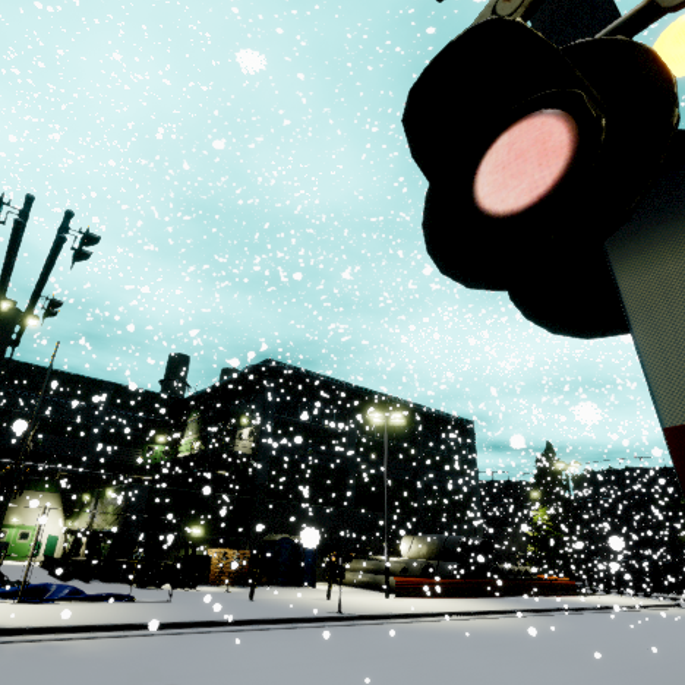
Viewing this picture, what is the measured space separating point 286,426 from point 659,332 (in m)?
34.5

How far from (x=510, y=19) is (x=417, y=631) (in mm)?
19958

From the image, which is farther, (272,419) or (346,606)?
(272,419)

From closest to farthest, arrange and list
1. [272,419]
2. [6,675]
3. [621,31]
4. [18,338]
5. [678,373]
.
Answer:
[678,373] < [621,31] < [6,675] < [18,338] < [272,419]

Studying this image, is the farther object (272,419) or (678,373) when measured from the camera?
(272,419)

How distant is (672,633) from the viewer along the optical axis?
2223 centimetres

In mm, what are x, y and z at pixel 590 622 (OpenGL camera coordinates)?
(11869, -13559, -23768)

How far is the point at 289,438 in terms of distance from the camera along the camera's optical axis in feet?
114

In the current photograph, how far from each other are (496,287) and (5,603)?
20.0 meters

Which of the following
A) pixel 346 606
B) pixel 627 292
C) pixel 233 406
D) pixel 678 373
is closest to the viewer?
pixel 678 373

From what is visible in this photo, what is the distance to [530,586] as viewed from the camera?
32914 millimetres

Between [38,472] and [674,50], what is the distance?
4415 centimetres

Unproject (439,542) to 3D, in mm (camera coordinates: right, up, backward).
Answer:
(6903, -14565, -35027)

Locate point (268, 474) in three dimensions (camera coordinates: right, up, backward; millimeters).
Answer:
(-5337, -9255, -32738)

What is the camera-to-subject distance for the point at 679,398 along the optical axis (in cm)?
114

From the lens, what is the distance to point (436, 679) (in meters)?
11.1

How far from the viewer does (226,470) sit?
114 ft

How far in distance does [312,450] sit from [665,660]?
23806 mm

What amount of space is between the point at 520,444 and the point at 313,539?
346 cm

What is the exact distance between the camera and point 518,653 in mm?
14882

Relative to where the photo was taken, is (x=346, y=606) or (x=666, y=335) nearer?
(x=666, y=335)

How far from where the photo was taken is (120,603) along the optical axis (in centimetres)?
1686

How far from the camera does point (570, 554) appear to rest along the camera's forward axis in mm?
58252
